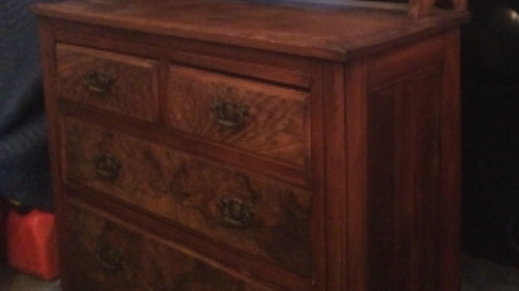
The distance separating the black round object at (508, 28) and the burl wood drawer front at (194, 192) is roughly 97 cm.
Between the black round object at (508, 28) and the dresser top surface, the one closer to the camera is the dresser top surface.
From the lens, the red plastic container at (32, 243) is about 314 cm away.
